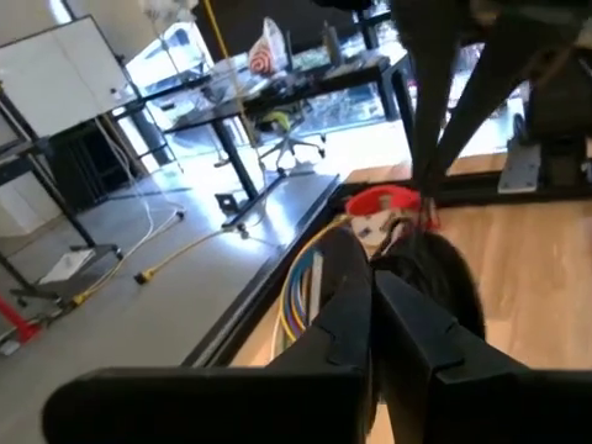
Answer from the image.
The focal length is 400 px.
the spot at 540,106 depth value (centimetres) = 46.2
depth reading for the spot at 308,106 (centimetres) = 359.8
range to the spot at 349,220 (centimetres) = 65.4
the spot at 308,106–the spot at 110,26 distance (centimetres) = 199.2
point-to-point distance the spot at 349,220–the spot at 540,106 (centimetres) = 31.8
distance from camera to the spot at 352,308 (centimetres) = 7.8
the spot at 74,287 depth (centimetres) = 300.5
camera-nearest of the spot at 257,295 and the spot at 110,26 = spot at 257,295
